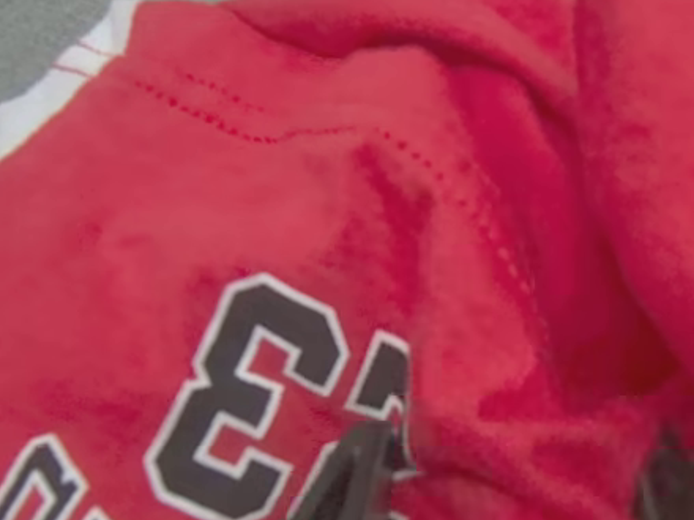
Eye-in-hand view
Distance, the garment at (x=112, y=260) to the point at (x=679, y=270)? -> 7.0 cm
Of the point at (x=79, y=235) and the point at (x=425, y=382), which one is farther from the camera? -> the point at (x=79, y=235)
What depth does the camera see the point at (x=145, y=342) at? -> 10.1 cm
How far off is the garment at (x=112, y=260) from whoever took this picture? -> 10.6 cm
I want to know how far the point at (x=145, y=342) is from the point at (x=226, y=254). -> 1.5 cm
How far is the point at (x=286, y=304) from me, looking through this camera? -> 10.0 cm
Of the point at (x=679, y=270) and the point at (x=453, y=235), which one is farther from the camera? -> the point at (x=453, y=235)
